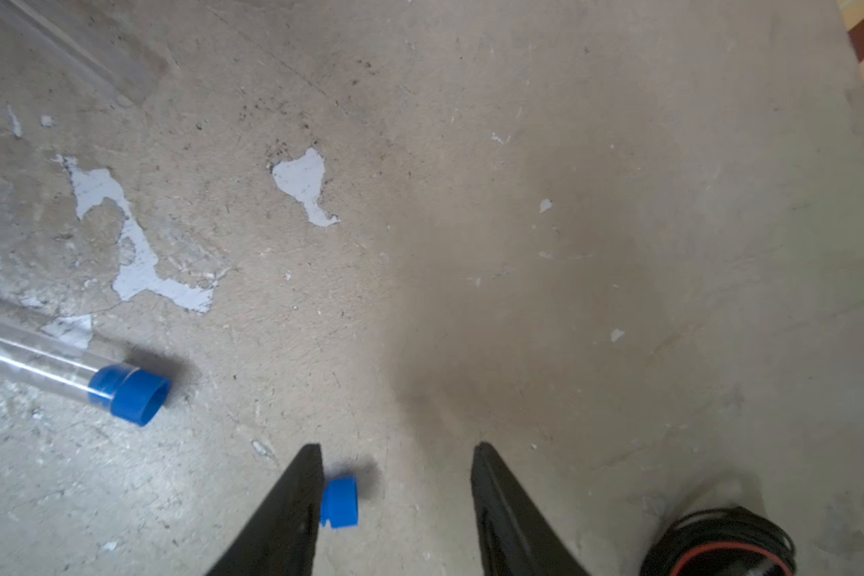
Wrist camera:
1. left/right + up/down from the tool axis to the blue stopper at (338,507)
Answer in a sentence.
Along its own axes, the gripper should go toward the blue stopper at (338,507) by 2.2 cm to the left and 4.4 cm down.
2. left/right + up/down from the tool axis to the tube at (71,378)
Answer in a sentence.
Along its own axes, the gripper should go toward the tube at (71,378) by 11.5 cm to the left and 0.2 cm up.
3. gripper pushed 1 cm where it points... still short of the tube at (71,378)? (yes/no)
Yes.
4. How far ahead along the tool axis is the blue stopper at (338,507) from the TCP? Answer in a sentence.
The forward offset of the blue stopper at (338,507) from the gripper's fingertips along the approach axis is 1.5 cm.
